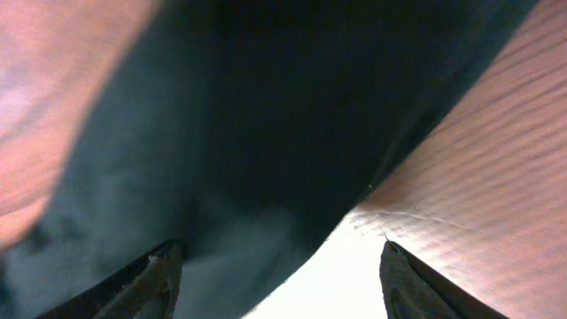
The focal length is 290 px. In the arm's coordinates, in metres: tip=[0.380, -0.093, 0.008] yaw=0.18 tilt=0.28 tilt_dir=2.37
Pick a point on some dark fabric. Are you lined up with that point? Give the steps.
Dark fabric: pixel (272, 101)
Going straight down, the gripper lands at: (289, 235)
Gap right in the picture ≈ -0.007 m
Gap up in the picture ≈ 0.052 m
Picture right, in the arm's axes = (cos(yaw), sin(yaw)) = (cos(0.18), sin(0.18)) = (0.984, 0.179)
Picture up, in the arm's axes = (-sin(yaw), cos(yaw)) = (-0.179, 0.984)
Move = gap right × picture right + gap up × picture up = -0.007 × (0.984, 0.179) + 0.052 × (-0.179, 0.984) = (-0.016, 0.050) m
Target = tip + move = (0.380, -0.093) + (-0.016, 0.050) = (0.364, -0.043) m
Distance to move = √((-0.016)² + 0.050²) = 0.052 m
Lined up (within 0.02 m)? 0.052 ≥ 0.02, so no
